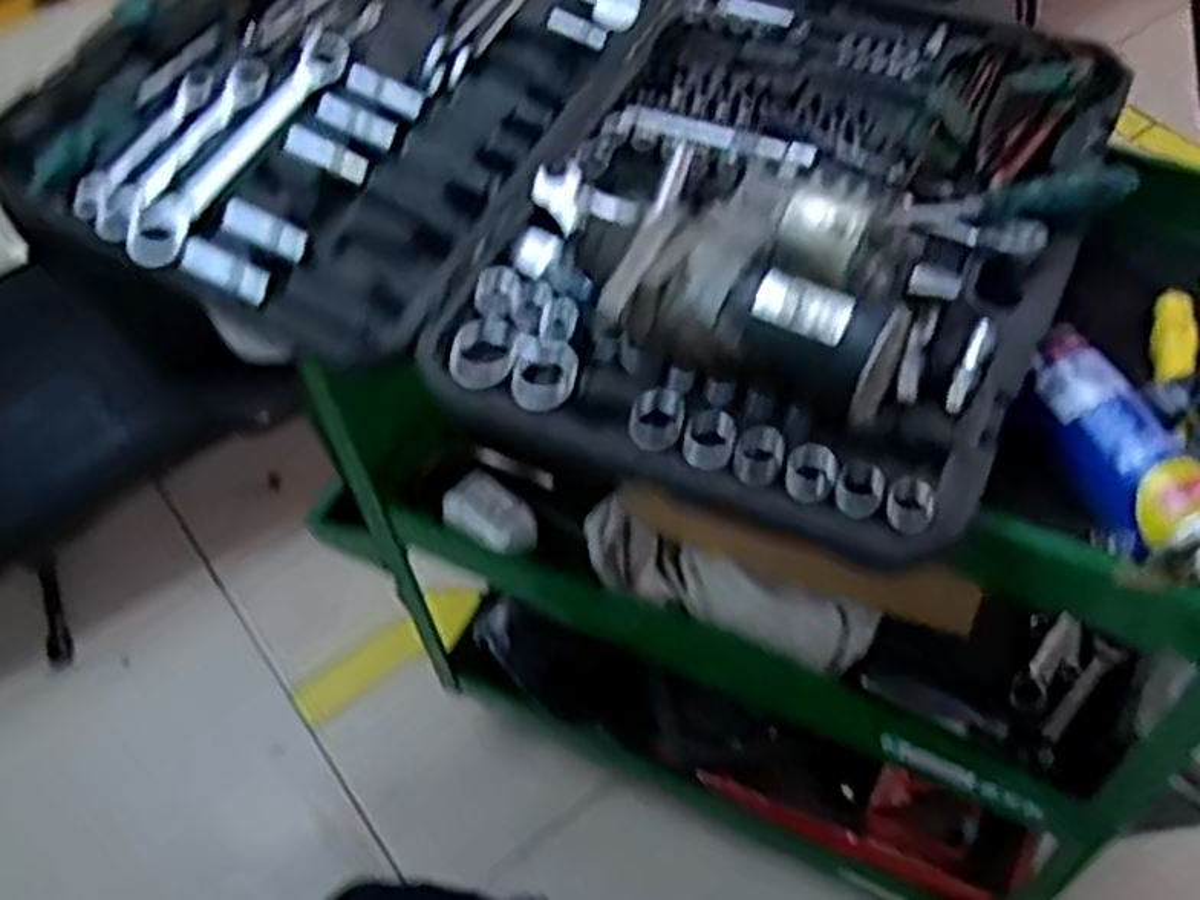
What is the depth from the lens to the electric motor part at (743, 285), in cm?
64.6
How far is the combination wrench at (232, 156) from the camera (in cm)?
79.5
